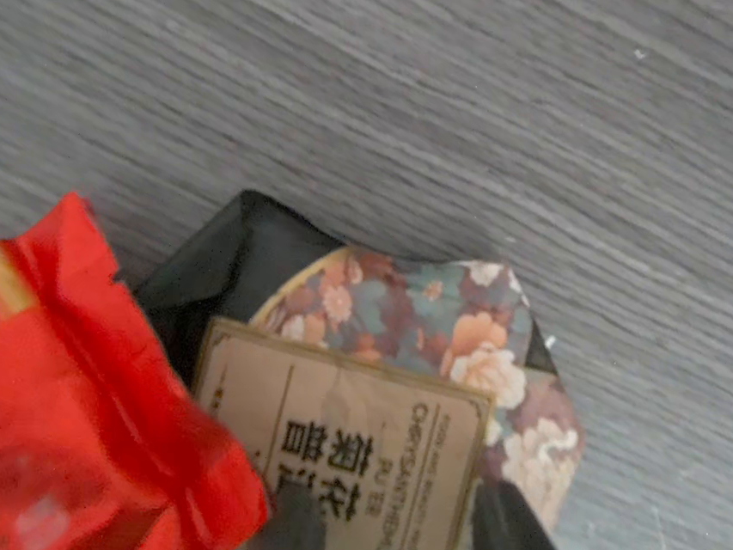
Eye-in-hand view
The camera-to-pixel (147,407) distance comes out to 3.3 inches.
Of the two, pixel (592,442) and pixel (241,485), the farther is pixel (592,442).
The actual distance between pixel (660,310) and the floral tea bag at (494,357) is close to 1.5 inches.
